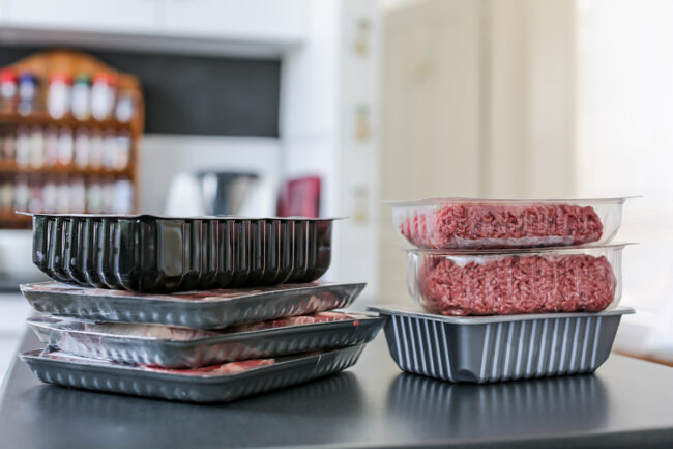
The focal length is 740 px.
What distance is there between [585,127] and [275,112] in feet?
4.21

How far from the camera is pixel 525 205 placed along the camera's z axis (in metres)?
0.54

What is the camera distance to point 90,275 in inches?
18.7

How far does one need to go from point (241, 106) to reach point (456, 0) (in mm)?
1065

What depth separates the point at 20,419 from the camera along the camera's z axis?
41cm

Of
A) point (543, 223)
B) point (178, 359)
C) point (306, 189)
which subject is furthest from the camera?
point (306, 189)

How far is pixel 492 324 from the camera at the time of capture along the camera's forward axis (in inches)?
20.9

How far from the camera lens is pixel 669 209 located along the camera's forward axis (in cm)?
256

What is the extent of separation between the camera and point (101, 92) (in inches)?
108

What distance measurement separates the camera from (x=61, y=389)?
19.7 inches

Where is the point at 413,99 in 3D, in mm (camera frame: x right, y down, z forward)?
(331, -537, 3174)

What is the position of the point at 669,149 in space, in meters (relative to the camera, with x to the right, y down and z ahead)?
(1.16, -0.26, 2.58)

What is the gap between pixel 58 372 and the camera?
497 mm

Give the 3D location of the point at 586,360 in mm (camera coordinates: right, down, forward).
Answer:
(198, 107, 585)

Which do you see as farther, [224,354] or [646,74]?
[646,74]

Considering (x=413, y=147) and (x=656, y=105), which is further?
(x=413, y=147)

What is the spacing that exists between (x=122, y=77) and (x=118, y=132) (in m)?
0.23

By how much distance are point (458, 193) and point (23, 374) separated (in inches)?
111

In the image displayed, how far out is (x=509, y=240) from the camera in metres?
0.54

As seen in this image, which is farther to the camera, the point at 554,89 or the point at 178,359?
the point at 554,89

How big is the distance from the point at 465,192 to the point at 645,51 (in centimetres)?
93

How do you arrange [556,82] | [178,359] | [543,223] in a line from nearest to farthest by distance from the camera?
1. [178,359]
2. [543,223]
3. [556,82]

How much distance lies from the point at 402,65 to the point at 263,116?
635 millimetres
